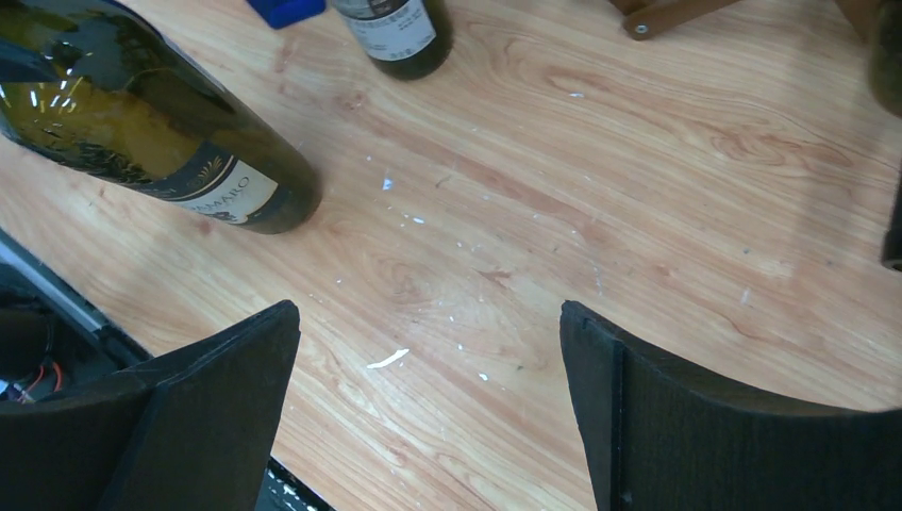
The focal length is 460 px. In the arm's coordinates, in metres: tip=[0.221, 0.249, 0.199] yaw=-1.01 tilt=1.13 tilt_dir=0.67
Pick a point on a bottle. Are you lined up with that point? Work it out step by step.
Bottle: at (114, 106)
Going straight down, the gripper lands at: (500, 344)
Error right in the image: about -0.143 m
Error up in the image: about 0.094 m
Image right, in the arm's axes = (cos(yaw), sin(yaw)) = (cos(-1.01), sin(-1.01)) = (0.532, -0.847)
Image up, in the arm's axes = (-sin(yaw), cos(yaw)) = (0.847, 0.532)
Move = error right * image right + error up * image up = -0.143 * (0.532, -0.847) + 0.094 * (0.847, 0.532) = (0.004, 0.171) m
Target = tip + move = (0.221, 0.249) + (0.004, 0.171) = (0.225, 0.420) m
Length of the move = sqrt(0.004^2 + 0.171^2) = 0.171 m
Lined up (within 0.02 m)? 0.171 >= 0.02, so no
